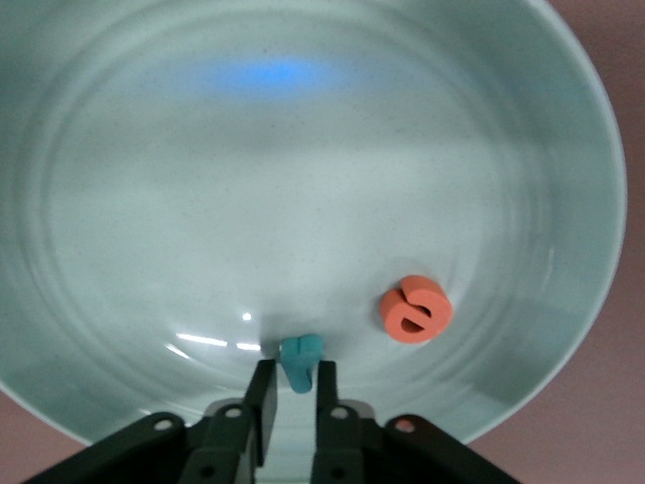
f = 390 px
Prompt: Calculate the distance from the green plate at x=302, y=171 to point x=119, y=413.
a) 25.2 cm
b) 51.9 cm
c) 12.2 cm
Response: c) 12.2 cm

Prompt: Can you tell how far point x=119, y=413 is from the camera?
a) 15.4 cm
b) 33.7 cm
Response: a) 15.4 cm

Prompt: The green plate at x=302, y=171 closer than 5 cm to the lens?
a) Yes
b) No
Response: b) No

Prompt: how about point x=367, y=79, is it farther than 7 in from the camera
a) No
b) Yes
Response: a) No

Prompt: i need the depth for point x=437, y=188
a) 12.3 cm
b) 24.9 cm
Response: a) 12.3 cm

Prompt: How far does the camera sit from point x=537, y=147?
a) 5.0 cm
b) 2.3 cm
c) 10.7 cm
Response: c) 10.7 cm

